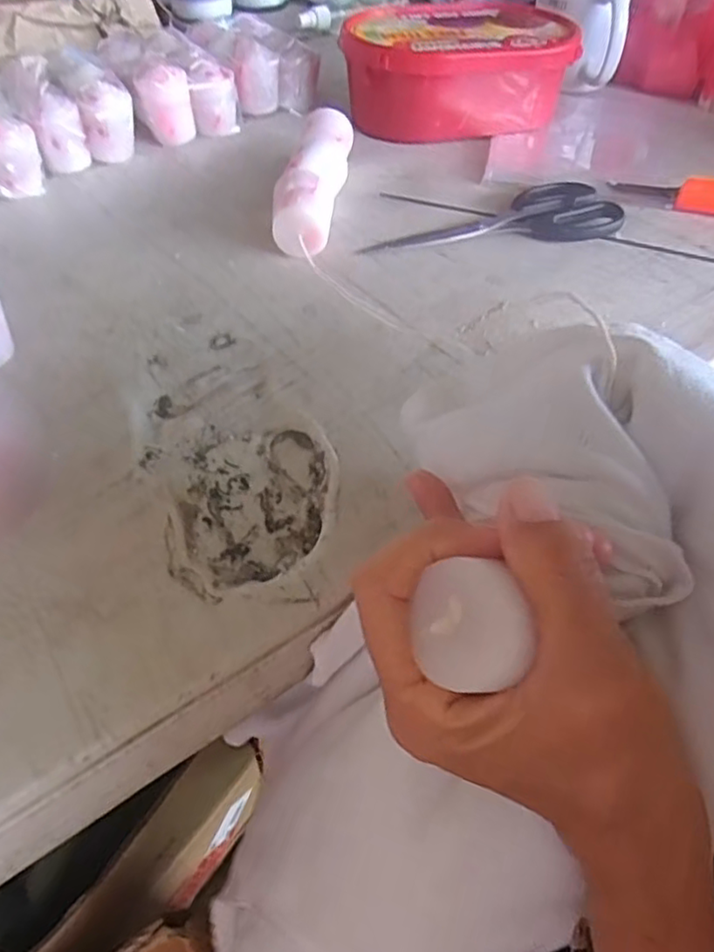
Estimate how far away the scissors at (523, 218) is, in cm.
42.7
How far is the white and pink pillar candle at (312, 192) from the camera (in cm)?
42.9
